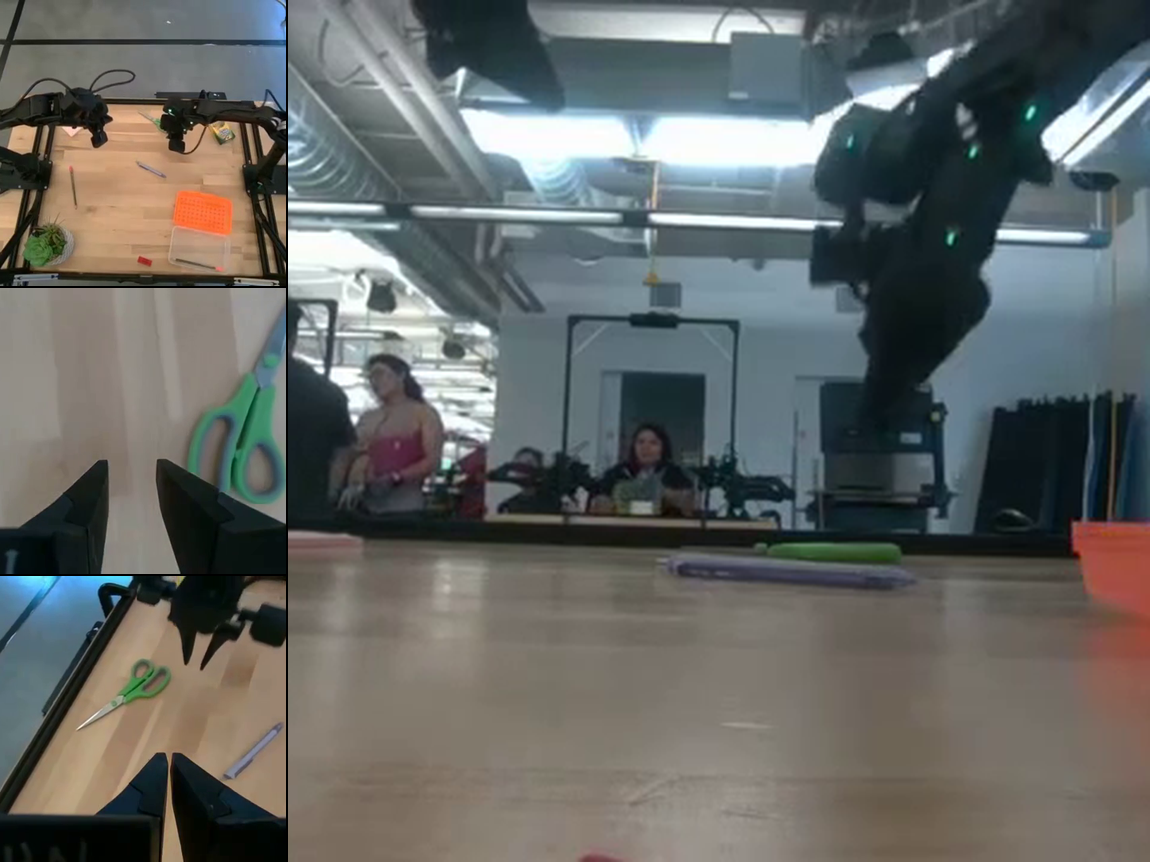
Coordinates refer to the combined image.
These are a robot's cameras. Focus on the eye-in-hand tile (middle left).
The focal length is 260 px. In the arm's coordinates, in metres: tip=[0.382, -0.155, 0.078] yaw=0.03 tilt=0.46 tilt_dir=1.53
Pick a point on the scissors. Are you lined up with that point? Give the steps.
Scissors: at (247, 439)
Spot straight below the gripper: (120, 468)
Offset right in the image ≈ 0.093 m
Offset up in the image ≈ 0.022 m
Image right, in the arm's axes = (cos(yaw), sin(yaw)) = (cos(0.03), sin(0.03)) = (1.000, 0.030)
Image up, in the arm's axes = (-sin(yaw), cos(yaw)) = (-0.030, 1.000)
Move = offset right · image right + offset up · image up = 0.093 · (1.000, 0.030) + 0.022 · (-0.030, 1.000) = (0.092, 0.025) m
Target = tip + move = (0.382, -0.155) + (0.092, 0.025) = (0.474, -0.130) m
Distance to move = √(0.092² + 0.025²) = 0.095 m
Lined up (within 0.02 m)? 0.095 ≥ 0.02, so no
